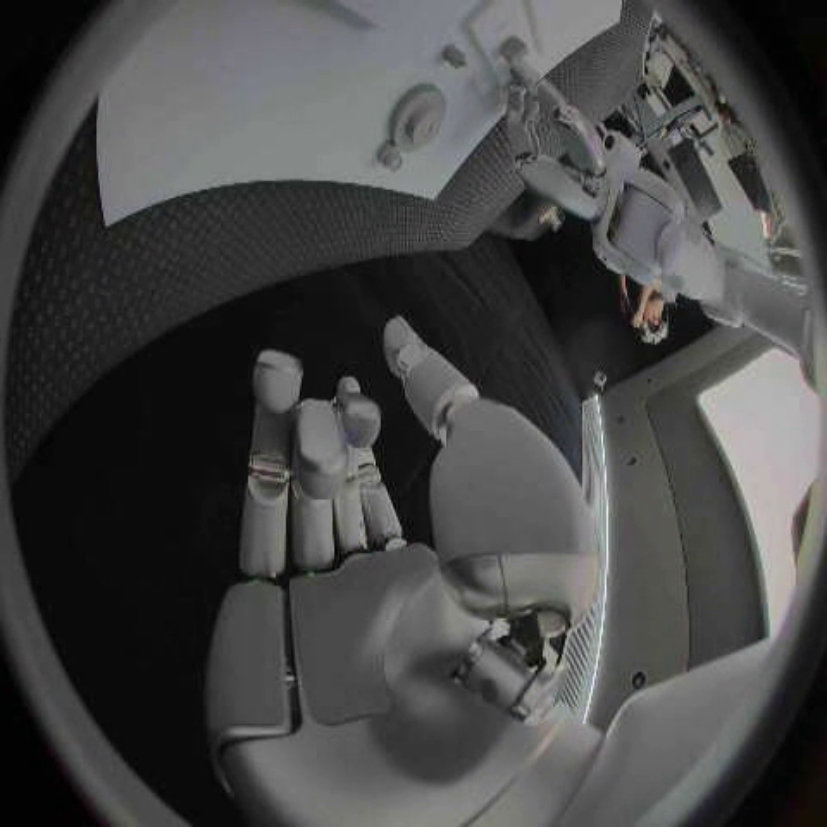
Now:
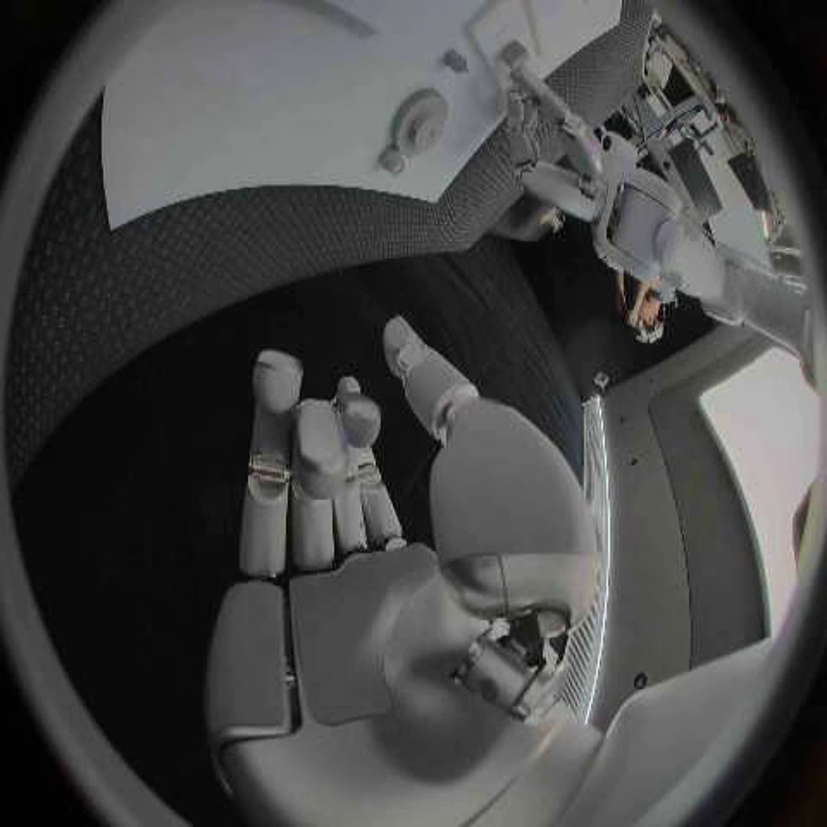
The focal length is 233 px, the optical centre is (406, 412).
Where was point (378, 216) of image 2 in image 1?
[376, 213]
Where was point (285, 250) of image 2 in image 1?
[282, 247]
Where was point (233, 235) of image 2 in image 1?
[229, 231]
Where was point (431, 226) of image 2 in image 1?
[429, 224]
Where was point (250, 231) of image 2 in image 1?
[246, 228]
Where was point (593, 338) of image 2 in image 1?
[593, 337]
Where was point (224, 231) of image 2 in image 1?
[220, 228]
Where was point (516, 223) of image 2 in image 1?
[515, 221]
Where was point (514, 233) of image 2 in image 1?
[513, 232]
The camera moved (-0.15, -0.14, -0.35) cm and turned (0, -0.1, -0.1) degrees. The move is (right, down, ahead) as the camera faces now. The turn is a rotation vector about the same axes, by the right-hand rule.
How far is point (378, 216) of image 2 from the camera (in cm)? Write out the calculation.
Match in image 1: (376, 213)
Lens distortion: too large to triangulate
Depth ≈ 27.2 cm
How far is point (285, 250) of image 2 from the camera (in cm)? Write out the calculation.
Match in image 1: (282, 247)
Lens distortion: too large to triangulate
Depth ≈ 20.7 cm
